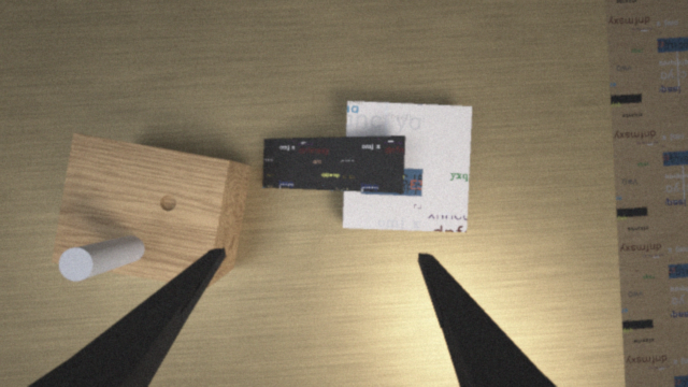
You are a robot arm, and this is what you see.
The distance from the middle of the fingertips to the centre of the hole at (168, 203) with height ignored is 11.3 cm.
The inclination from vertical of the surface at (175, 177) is 90°.
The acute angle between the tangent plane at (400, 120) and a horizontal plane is 0°.
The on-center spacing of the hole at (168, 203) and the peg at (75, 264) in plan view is 4.1 cm.
